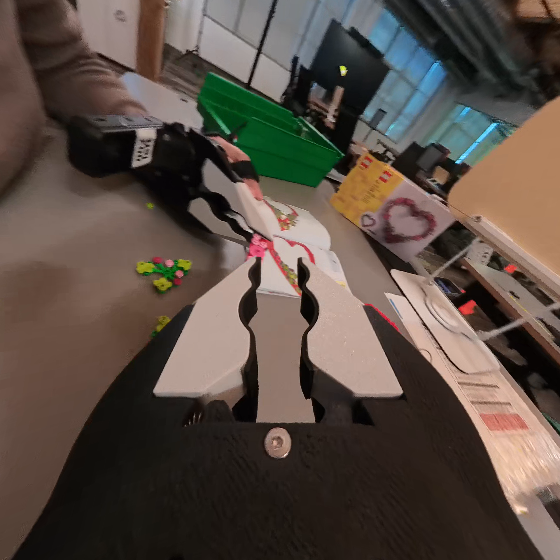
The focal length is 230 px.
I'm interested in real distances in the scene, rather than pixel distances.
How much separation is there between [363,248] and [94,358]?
493 mm

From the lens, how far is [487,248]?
348.2cm

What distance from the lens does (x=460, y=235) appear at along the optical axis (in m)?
4.596

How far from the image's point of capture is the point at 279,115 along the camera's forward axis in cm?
64.3

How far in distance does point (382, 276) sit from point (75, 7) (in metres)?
4.558

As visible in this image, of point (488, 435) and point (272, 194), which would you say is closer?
point (488, 435)

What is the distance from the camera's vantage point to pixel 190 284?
0.245m

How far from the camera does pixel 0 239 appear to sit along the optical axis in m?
0.188

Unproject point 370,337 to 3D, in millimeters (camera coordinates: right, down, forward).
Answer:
(31, 20, 80)

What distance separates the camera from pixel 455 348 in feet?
1.340

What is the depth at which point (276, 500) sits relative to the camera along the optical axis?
0.042m

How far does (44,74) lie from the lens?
0.282 m

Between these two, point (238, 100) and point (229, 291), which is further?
point (238, 100)

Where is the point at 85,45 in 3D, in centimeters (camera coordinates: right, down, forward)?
(-24.4, -29.4, 29.6)

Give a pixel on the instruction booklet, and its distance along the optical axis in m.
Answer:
(306, 230), 0.418 m

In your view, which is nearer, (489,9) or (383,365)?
(383,365)

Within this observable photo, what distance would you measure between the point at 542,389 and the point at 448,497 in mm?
1990

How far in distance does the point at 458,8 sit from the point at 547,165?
6.626 m
